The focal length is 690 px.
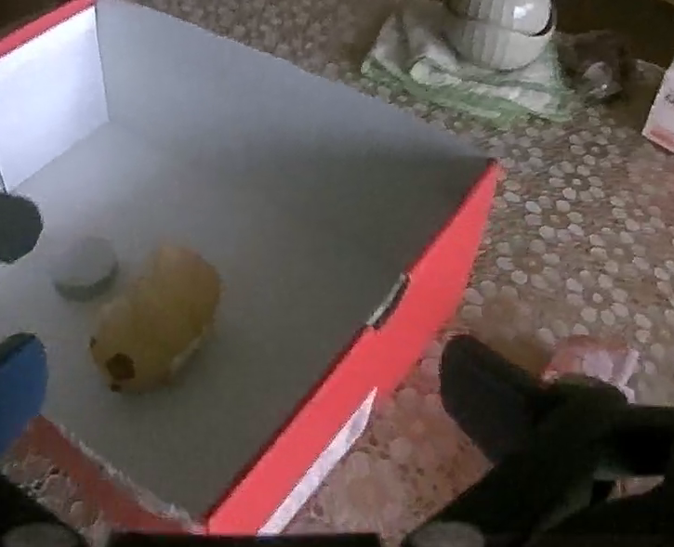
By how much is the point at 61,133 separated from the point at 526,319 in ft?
1.046

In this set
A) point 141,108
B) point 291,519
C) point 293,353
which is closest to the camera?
point 291,519

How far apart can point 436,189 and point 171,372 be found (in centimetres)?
15.5

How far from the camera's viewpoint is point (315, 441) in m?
0.252

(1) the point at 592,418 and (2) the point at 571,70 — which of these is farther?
(2) the point at 571,70

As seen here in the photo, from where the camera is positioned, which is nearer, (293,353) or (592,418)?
(592,418)

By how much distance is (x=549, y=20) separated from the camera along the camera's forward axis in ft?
1.663

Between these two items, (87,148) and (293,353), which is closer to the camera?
(293,353)

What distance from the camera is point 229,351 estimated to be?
352mm

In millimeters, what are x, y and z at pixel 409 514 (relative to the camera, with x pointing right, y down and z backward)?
(35, 112, -308)

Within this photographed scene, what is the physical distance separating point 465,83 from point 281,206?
7.67 inches

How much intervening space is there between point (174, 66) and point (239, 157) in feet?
0.222

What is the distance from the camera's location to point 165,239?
1.310 feet

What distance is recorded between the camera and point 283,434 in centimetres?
21.3

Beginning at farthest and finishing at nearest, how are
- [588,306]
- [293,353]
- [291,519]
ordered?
[588,306] → [293,353] → [291,519]

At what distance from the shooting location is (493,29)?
1.607 ft

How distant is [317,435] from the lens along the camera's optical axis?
25.2cm

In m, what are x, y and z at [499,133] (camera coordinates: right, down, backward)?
(0.121, -0.100, -0.494)

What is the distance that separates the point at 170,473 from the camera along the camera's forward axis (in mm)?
307

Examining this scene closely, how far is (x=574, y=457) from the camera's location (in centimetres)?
7.8

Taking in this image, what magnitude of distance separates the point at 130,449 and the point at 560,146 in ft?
1.191

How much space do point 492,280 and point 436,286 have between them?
107 millimetres

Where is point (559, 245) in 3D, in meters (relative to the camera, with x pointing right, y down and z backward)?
(0.141, -0.015, -0.425)
